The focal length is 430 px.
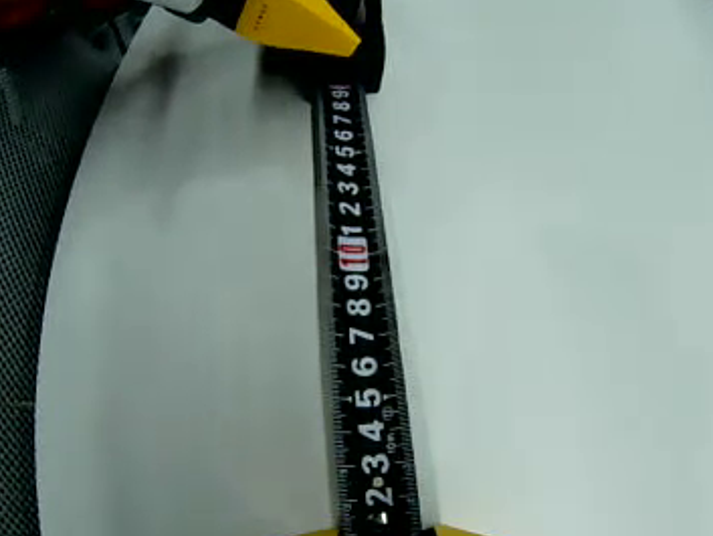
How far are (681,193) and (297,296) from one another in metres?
0.19

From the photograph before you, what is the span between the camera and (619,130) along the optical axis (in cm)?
18.1

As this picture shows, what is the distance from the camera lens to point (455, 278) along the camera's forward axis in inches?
6.11

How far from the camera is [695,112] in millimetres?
187

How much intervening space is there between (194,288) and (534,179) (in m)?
0.15

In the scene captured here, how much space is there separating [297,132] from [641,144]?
172 millimetres

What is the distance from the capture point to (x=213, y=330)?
156 millimetres

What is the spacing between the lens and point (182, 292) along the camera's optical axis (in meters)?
0.17

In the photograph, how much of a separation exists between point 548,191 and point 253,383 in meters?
0.14

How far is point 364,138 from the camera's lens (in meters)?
0.16

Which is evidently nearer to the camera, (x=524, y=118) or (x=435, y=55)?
(x=524, y=118)

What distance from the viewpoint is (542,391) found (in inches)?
5.26

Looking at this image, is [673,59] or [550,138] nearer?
[550,138]

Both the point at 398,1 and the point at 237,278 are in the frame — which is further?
the point at 398,1

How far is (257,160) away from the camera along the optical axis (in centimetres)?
19.1

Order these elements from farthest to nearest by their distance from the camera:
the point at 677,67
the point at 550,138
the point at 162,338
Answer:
the point at 677,67, the point at 550,138, the point at 162,338

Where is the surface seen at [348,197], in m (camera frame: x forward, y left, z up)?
(0.148, 0.003, 0.025)

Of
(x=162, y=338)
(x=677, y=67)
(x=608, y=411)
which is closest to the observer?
(x=608, y=411)

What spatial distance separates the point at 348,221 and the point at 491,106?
10.6 cm

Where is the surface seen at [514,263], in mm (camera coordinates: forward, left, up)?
(155, -60, 2)

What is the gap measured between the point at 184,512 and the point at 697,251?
240 millimetres

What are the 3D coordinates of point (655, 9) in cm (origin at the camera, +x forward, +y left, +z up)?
(24.1, -23.7, 22.5)

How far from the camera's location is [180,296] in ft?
0.54
